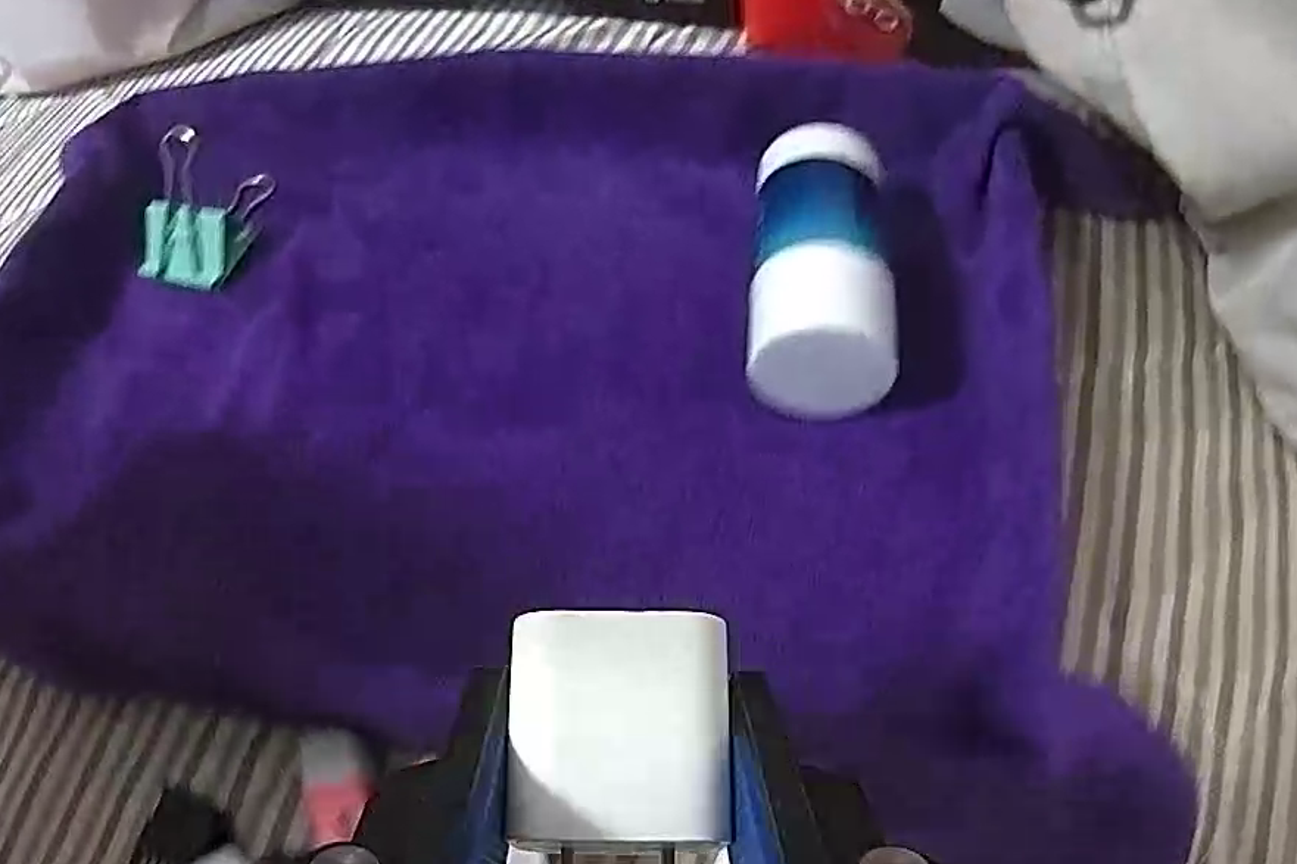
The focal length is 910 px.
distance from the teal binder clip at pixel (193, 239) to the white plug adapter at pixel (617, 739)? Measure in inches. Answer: Just about 9.9 inches.
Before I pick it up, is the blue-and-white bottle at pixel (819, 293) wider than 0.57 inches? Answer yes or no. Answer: Yes.
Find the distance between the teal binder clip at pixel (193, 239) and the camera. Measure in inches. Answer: Around 10.9 inches.
